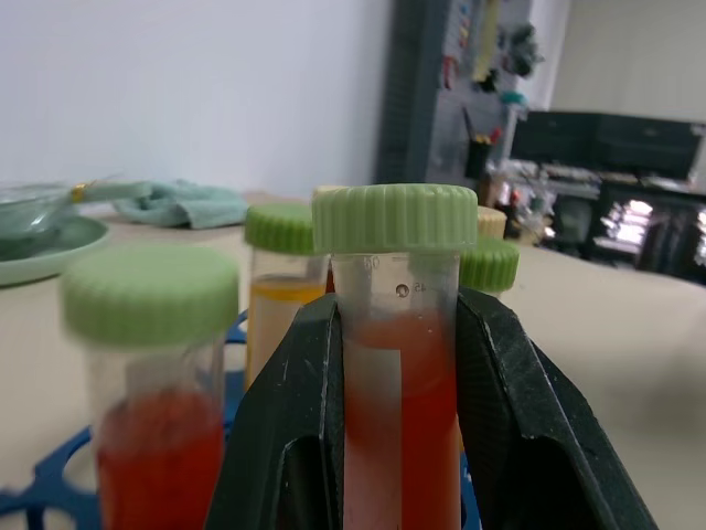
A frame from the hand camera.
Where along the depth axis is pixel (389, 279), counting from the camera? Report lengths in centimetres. Roughly 8.1 cm.
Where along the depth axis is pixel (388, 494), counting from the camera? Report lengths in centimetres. Roughly 8.6 cm.
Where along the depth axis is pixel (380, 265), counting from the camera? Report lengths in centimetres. Roughly 8.1 cm.
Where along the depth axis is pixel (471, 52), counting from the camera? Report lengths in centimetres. Roughly 119.6 cm.
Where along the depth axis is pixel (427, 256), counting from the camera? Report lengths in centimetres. Roughly 8.0 cm.
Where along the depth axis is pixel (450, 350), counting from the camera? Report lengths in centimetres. Roughly 8.6 cm.
